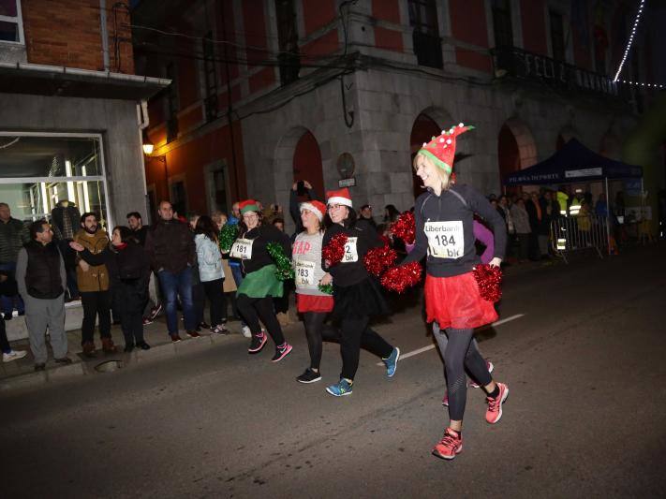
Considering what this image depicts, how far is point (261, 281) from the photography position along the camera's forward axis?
6.34 metres

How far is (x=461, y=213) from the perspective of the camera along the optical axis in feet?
12.4

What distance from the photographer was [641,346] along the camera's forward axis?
5.82 metres

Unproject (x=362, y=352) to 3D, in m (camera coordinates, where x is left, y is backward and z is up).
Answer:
(-0.37, -6.47, -1.28)

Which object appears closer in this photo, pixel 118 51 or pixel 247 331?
pixel 247 331

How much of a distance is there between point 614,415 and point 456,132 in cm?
249

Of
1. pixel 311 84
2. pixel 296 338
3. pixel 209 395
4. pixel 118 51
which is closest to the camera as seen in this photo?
pixel 209 395

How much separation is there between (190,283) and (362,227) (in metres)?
4.14

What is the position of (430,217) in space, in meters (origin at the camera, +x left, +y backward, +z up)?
(-0.73, -3.92, 0.24)

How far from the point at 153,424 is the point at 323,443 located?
1.74m

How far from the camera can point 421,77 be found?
50.9ft

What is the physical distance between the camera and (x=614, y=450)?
3.49 meters

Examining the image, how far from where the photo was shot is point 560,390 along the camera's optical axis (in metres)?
4.64

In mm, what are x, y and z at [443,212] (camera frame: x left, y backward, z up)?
(-811, -3838, 275)

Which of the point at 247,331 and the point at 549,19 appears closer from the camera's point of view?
the point at 247,331

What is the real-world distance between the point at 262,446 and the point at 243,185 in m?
15.4

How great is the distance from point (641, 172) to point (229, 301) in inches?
531

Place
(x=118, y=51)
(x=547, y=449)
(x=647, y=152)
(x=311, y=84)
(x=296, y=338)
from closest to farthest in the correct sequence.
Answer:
1. (x=547, y=449)
2. (x=296, y=338)
3. (x=118, y=51)
4. (x=311, y=84)
5. (x=647, y=152)

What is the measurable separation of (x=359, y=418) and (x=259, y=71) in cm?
1519

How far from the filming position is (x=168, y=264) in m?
7.90

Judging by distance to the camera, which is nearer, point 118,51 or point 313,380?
point 313,380

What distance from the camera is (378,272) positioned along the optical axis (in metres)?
4.64

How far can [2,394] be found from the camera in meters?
6.31
